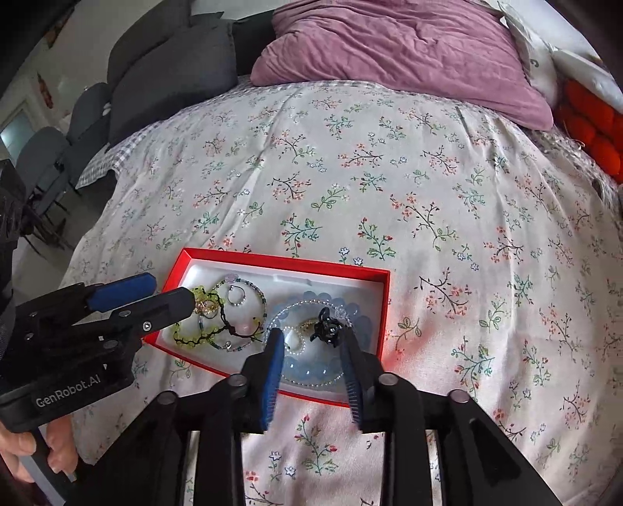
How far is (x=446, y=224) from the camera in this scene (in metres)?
0.232

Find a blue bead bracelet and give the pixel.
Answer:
[312,376]

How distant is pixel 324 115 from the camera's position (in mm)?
326

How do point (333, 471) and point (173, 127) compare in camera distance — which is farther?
point (173, 127)

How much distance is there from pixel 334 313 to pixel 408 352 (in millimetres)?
75

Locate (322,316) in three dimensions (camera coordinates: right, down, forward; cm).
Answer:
(0.7, 2.8, 15.4)

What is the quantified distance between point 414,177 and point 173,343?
0.317m

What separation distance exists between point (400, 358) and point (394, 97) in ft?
1.445

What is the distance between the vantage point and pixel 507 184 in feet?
0.785

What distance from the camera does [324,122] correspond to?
12.64 inches

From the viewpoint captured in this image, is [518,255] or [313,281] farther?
[518,255]

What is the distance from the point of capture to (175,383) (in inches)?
7.42

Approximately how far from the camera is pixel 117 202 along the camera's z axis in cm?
41.2

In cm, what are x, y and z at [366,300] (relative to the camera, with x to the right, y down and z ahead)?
(3.8, 1.8, 16.4)

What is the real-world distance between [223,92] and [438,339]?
86.7cm

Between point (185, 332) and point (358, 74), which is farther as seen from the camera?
point (358, 74)

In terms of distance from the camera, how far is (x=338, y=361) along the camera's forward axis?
14.9 centimetres

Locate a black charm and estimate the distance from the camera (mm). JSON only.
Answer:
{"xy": [327, 331], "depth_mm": 153}

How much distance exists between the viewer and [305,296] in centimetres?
17.2
